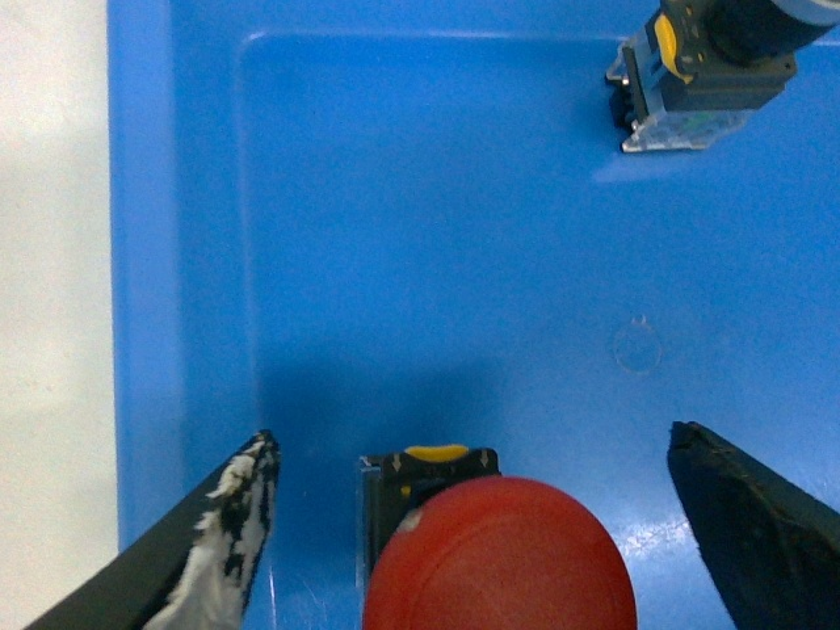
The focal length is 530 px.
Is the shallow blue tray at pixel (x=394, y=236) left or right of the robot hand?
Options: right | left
left
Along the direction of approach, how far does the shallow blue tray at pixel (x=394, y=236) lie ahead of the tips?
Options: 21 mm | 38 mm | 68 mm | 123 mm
68 mm
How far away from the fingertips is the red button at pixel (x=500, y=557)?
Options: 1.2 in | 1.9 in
1.2 in
